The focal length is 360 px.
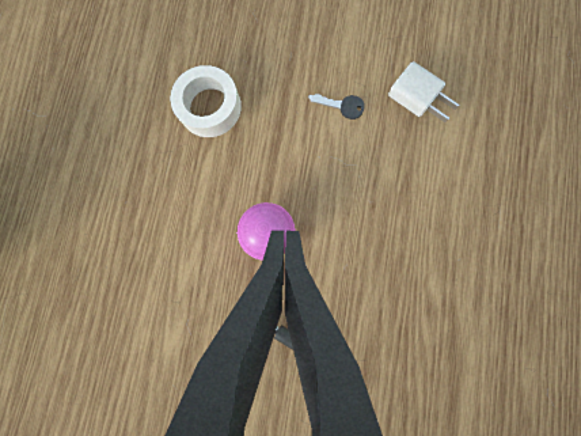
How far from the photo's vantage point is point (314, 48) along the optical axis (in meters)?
0.290

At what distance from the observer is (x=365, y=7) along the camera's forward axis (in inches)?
11.55

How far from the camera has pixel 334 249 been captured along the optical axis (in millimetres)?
267

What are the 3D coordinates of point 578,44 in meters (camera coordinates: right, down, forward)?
(0.226, -0.137, 0.281)

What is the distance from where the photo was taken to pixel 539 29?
0.284 m

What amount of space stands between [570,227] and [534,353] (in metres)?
0.094

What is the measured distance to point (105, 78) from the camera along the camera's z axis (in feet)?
0.964

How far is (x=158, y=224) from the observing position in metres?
0.275

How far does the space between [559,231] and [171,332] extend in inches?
11.39

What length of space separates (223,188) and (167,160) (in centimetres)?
5.0

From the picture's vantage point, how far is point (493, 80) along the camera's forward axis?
280 millimetres

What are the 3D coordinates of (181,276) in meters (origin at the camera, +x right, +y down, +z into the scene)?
(-0.082, 0.043, 0.269)

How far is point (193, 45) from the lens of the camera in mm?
295

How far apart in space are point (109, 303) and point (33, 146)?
142 mm
